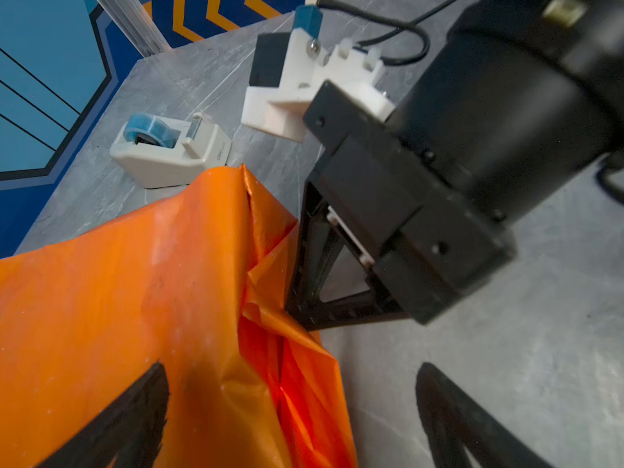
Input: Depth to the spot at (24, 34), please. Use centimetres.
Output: 34.1 centimetres
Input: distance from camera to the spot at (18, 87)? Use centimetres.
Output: 33.9 centimetres
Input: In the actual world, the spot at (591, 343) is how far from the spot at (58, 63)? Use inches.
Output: 25.8 inches
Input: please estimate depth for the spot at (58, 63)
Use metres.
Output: 0.378 metres
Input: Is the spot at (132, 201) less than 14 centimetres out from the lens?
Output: No
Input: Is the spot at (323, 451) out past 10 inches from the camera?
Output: No
